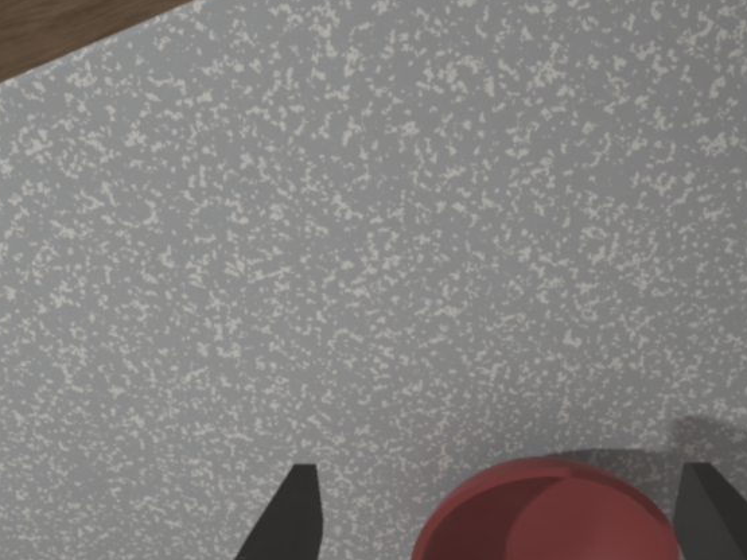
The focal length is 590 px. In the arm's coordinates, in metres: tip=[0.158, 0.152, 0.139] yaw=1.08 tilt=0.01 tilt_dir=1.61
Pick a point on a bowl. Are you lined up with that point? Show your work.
Bowl: at (545, 535)
Spot straight below the gripper: (473, 329)
Offset right in the picture ≈ 0.023 m
Offset up in the picture ≈ -0.073 m
Picture right, in the arm's axes = (cos(yaw), sin(yaw)) = (cos(1.08), sin(1.08)) = (0.471, 0.882)
Picture up, in the arm's axes = (-sin(yaw), cos(yaw)) = (-0.882, 0.471)
Move = offset right * picture right + offset up * picture up = 0.023 * (0.471, 0.882) + (-0.073) * (-0.882, 0.471) = (0.075, -0.014) m
Target = tip + move = (0.158, 0.152) + (0.075, -0.014) = (0.233, 0.138) m
Distance to move = sqrt(0.075^2 + (-0.014)^2) = 0.076 m
Lined up (within 0.02 m)? 0.076 >= 0.02, so no
